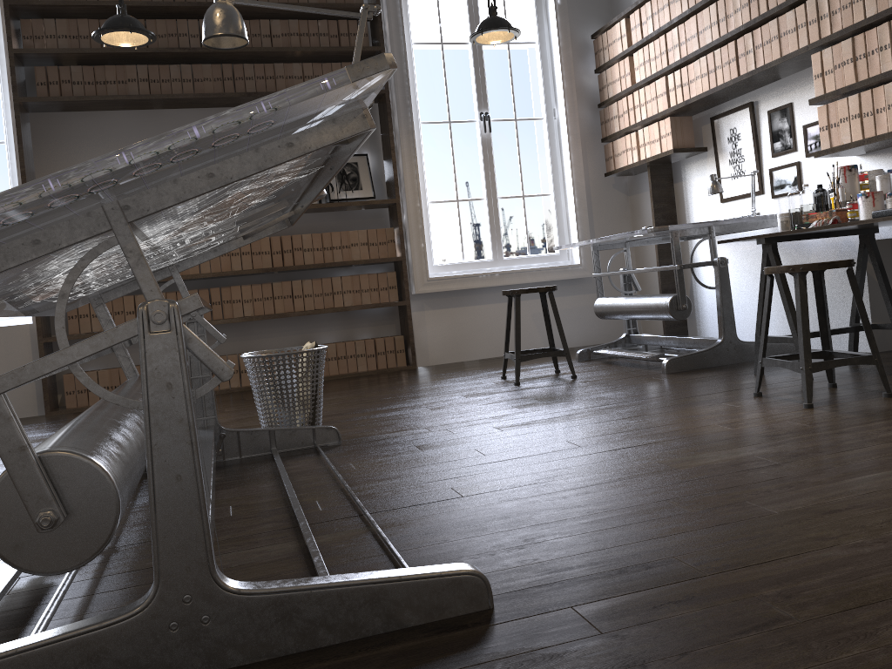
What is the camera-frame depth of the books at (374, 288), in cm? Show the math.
Opposite edges: (372, 273), (375, 303)
True span across the line of sight: about 22.3 cm
Apparent span = sqrt((375 - 372)^2 + (303 - 273)^2) = 30 px
Focal length: about 770 px
Distance = focal length * true span / apparent span = 770 * 22.3 / 30 = 572.4 cm
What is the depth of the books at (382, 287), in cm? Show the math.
Opposite edges: (381, 272), (384, 302)
True span across the line of sight: about 22.4 cm
Apparent span = sqrt((384 - 381)^2 + (302 - 272)^2) = 30 px
Distance = focal length * true span / apparent span = 770 * 22.4 / 30 = 574.9 cm
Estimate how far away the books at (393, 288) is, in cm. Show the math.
Opposite edges: (391, 271), (393, 302)
True span across the line of sight: about 23.0 cm
Apparent span = sqrt((393 - 391)^2 + (302 - 271)^2) = 31 px
Distance = focal length * true span / apparent span = 770 * 23.0 / 31 = 571.3 cm
